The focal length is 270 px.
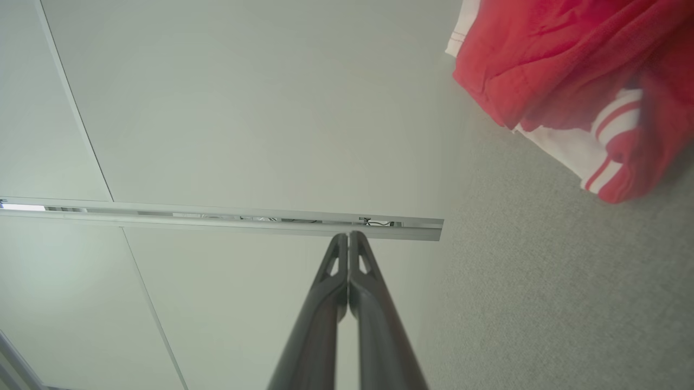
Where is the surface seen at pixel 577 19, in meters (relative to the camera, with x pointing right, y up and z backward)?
(0.112, 0.096, -0.123)

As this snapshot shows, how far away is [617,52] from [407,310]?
90.3 cm

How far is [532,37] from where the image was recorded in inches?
5.46

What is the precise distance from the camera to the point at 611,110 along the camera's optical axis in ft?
0.396

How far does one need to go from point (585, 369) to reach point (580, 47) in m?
0.165

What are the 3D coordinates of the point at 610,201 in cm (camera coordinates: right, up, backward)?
(13.2, 0.7, -12.9)

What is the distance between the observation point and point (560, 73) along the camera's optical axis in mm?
115

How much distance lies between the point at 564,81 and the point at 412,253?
73.1 centimetres

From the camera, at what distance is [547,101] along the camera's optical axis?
13.2 centimetres

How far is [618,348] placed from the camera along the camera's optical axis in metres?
0.124

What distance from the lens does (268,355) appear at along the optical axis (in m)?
1.022

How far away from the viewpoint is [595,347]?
0.449 feet

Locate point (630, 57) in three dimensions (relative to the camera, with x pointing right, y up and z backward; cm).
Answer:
(12.4, 6.9, -10.9)

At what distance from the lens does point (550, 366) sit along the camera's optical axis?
6.61 inches

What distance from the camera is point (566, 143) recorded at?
0.165 meters
